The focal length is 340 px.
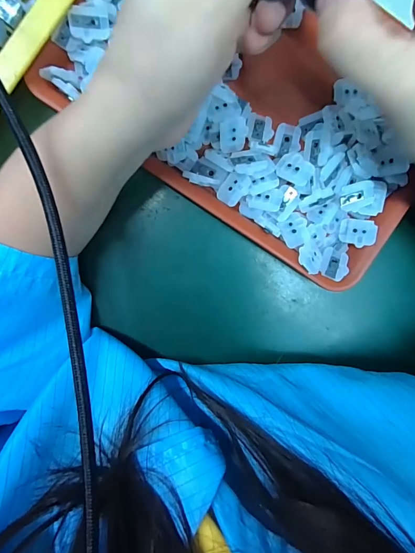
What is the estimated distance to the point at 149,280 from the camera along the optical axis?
238 millimetres

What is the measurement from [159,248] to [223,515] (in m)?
0.155

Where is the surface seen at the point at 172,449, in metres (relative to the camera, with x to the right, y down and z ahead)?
(-0.017, 0.083, 0.173)

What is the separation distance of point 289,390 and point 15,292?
0.518 feet

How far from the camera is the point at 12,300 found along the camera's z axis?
0.172 m

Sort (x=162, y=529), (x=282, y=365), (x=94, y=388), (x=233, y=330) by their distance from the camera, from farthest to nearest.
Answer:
(x=233, y=330), (x=282, y=365), (x=94, y=388), (x=162, y=529)

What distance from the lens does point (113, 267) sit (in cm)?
22.9

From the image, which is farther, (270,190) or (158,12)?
(270,190)

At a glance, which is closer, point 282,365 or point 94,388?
point 94,388

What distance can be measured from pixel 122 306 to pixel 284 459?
0.432ft

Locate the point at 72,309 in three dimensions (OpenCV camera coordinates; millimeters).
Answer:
(-56, 13, 141)

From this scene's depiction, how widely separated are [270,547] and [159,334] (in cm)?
12.8

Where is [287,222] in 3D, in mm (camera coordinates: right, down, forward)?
(51, -36, 213)

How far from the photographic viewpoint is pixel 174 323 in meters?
0.244

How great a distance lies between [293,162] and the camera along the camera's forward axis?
199mm

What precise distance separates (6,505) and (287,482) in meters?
0.118

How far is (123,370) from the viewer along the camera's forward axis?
19.8 cm

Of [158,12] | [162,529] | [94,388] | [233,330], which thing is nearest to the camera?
[158,12]

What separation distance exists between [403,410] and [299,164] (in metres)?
0.152

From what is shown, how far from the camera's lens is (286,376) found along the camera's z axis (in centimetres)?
21.5

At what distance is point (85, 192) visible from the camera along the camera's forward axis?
0.506 ft

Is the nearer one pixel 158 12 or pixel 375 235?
pixel 158 12

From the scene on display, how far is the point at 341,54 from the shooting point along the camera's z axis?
0.117 m
